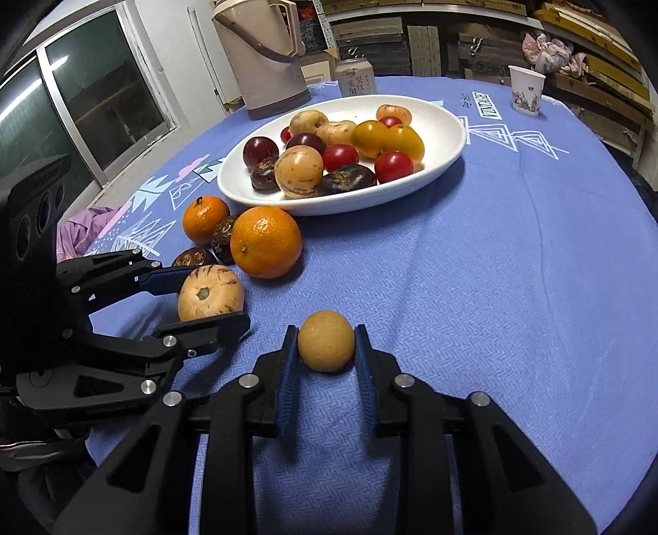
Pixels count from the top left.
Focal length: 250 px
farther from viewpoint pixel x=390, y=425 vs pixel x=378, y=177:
pixel x=378, y=177
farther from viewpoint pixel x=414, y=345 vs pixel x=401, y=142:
pixel x=401, y=142
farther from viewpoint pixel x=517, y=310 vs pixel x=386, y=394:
pixel x=517, y=310
